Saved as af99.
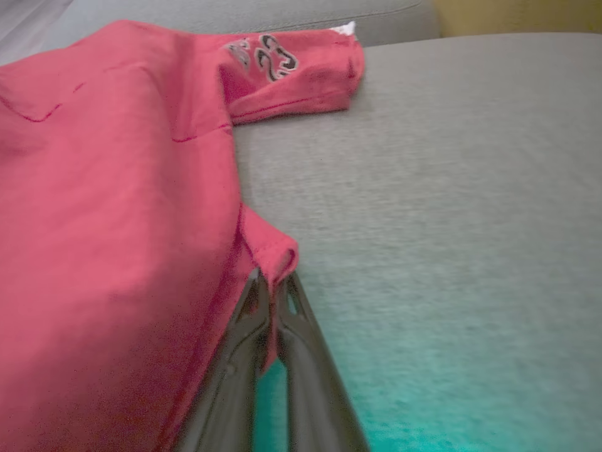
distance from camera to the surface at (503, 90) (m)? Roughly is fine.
roughly 0.19 m
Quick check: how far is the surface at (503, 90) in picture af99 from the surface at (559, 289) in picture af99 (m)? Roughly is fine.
roughly 0.13 m
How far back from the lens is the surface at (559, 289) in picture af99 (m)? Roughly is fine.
roughly 0.11 m
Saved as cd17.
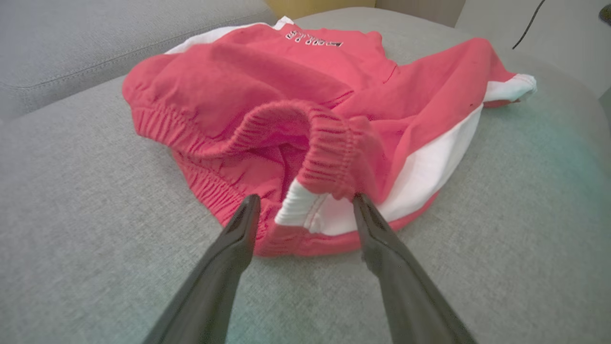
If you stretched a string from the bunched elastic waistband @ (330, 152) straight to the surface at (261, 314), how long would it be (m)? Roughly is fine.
roughly 0.07 m
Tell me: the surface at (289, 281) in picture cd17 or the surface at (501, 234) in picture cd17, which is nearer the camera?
the surface at (289, 281) in picture cd17
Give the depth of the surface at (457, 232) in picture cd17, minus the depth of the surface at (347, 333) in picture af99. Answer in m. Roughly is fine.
0.03 m
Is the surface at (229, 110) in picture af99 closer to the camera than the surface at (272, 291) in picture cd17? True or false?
false
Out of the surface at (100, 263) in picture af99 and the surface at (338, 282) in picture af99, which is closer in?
the surface at (100, 263) in picture af99
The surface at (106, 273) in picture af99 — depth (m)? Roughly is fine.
roughly 0.08 m
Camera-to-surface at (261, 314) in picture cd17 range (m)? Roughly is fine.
roughly 0.10 m
